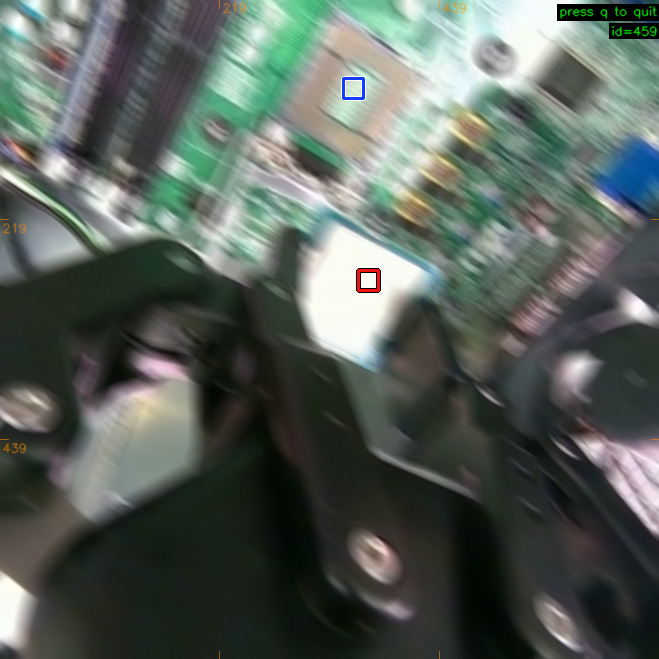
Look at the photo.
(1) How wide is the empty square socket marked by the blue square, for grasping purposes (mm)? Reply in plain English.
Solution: The empty square socket marked by the blue square is approximately 38 mm in width.
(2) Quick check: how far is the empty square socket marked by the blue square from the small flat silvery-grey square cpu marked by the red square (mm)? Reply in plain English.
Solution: The small flat silvery-grey square cpu marked by the red square lies at a distance from the empty square socket marked by the blue square of about 91 mm.
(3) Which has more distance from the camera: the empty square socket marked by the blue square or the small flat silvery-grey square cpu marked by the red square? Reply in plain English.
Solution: Seen from the camera, of the small flat silvery-grey square cpu marked by the red square and the empty square socket marked by the blue square the further one is the empty square socket.
